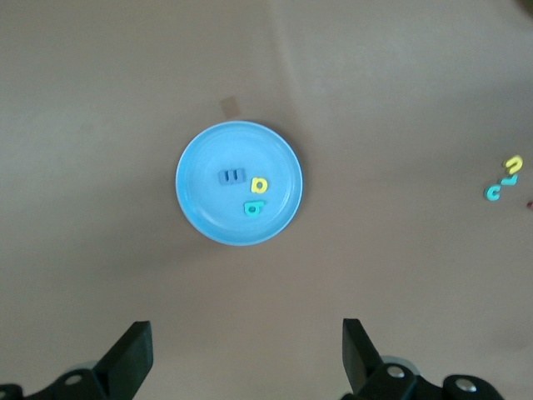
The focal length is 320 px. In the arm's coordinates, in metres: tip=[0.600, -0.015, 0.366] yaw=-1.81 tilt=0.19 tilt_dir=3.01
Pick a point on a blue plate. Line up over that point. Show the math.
Blue plate: at (239, 182)
Where the gripper would land: (257, 179)
Offset right in the image ≈ -0.028 m
Offset up in the image ≈ -0.006 m
Image right, in the arm's axes = (cos(yaw), sin(yaw)) = (cos(-1.81), sin(-1.81)) = (-0.237, -0.972)
Image up, in the arm's axes = (-sin(yaw), cos(yaw)) = (0.972, -0.237)
Move = offset right * image right + offset up * image up = -0.028 * (-0.237, -0.972) + (-0.006) * (0.972, -0.237) = (0.001, 0.029) m
New position = tip + move = (0.600, -0.015) + (0.001, 0.029) = (0.601, 0.014) m
Distance to move = sqrt(0.001^2 + 0.029^2) = 0.029 m
Lined up to begin with (within 0.02 m)? 0.029 >= 0.02, so no
